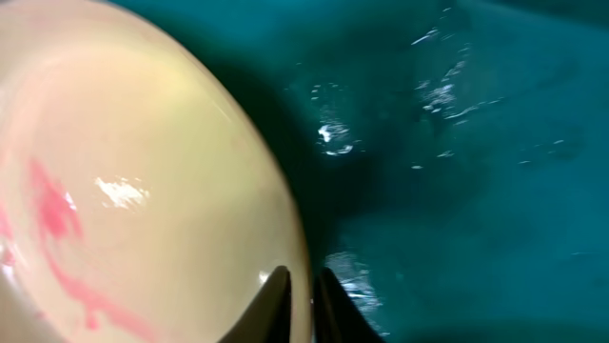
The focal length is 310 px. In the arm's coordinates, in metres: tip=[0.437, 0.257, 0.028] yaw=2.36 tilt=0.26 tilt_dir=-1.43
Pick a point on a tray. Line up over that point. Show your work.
Tray: pixel (476, 143)
Spot straight below the gripper: (317, 237)
Gap right in the image ≈ 0.052 m
Gap up in the image ≈ 0.041 m
Image right, in the arm's axes = (cos(yaw), sin(yaw)) = (cos(2.36), sin(2.36)) = (-0.710, 0.704)
Image up, in the arm's axes = (-sin(yaw), cos(yaw)) = (-0.704, -0.710)
Move = gap right × image right + gap up × image up = 0.052 × (-0.710, 0.704) + 0.041 × (-0.704, -0.710) = (-0.066, 0.007) m
Goal = tip + move = (0.437, 0.257) + (-0.066, 0.007) = (0.371, 0.264) m
Distance to move = √((-0.066)² + 0.007²) = 0.066 m
Lined up to begin with (within 0.02 m)? 0.066 ≥ 0.02, so no
